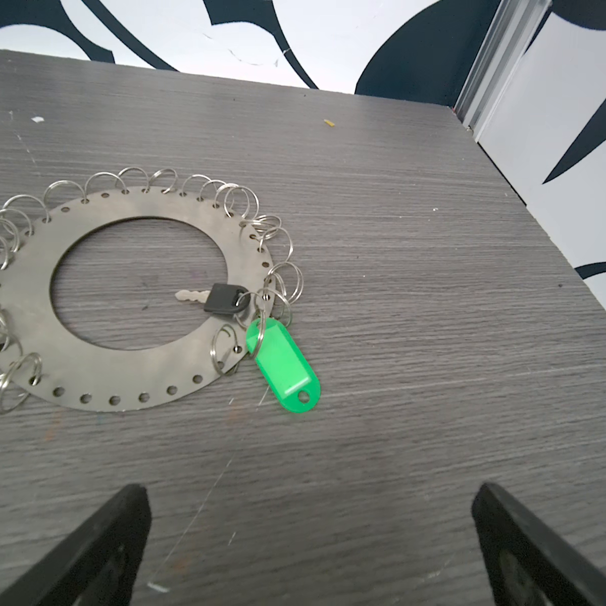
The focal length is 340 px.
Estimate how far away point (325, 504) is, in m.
0.137
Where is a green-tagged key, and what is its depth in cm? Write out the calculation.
Location: (293, 382)
Edge pixels: (264, 336), (311, 409)
Size in pixels = sqrt((311 - 264)**2 + (409 - 336)**2) = 87 px
True size ~ 4.0 cm
Depth = focal length * true size / size in pixels = 340 * 4.0 / 87 = 15.6 cm
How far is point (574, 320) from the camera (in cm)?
22.9
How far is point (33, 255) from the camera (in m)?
0.182
